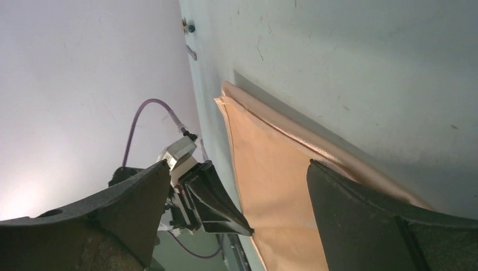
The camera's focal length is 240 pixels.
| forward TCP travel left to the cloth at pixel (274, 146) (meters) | 0.04 |
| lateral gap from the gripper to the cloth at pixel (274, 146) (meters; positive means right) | 0.03 |
